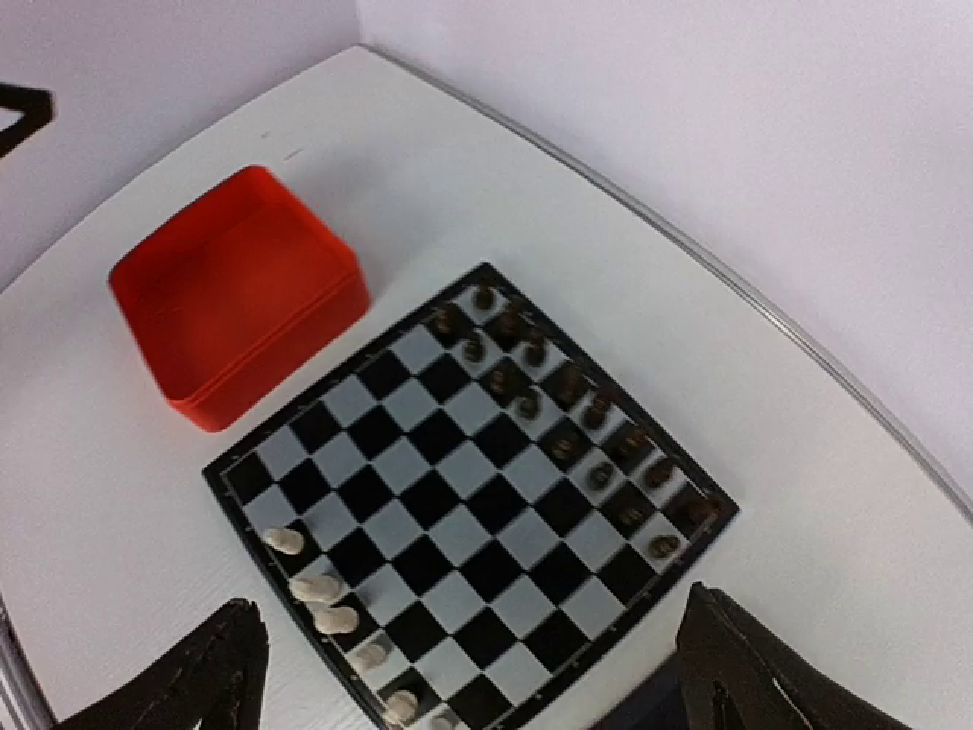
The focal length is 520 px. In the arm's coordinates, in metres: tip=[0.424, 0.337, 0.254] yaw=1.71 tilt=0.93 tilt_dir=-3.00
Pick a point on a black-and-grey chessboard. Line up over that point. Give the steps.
Black-and-grey chessboard: pixel (497, 571)
Going straight down, the gripper lands at: (479, 619)
Offset right in the image ≈ 0.013 m
Offset up in the image ≈ 0.032 m
Image right, in the arm's axes = (cos(yaw), sin(yaw)) = (cos(1.71), sin(1.71)) = (-0.139, 0.990)
Image up, in the arm's axes = (-sin(yaw), cos(yaw)) = (-0.990, -0.139)
Move = offset right · image right + offset up · image up = 0.013 · (-0.139, 0.990) + 0.032 · (-0.990, -0.139) = (-0.033, 0.008) m
New position = tip + move = (0.424, 0.337) + (-0.033, 0.008) = (0.391, 0.345) m
Length of the move = √((-0.033)² + 0.008²) = 0.034 m
Lined up before moving (within 0.02 m)? 0.034 ≥ 0.02, so no
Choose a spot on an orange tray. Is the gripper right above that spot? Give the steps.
Orange tray: pixel (245, 285)
Going straight down, the gripper lands at: (479, 619)
Offset right in the image ≈ -0.207 m
Offset up in the image ≈ 0.273 m
Image right, in the arm's axes = (cos(yaw), sin(yaw)) = (cos(1.71), sin(1.71)) = (-0.139, 0.990)
Image up, in the arm's axes = (-sin(yaw), cos(yaw)) = (-0.990, -0.139)
Move = offset right · image right + offset up · image up = -0.207 · (-0.139, 0.990) + 0.273 · (-0.990, -0.139) = (-0.241, -0.243) m
New position = tip + move = (0.424, 0.337) + (-0.241, -0.243) = (0.183, 0.094) m
Length of the move = √((-0.241)² + (-0.243)²) = 0.342 m
Lined up (within 0.02 m)? 0.342 ≥ 0.02, so no
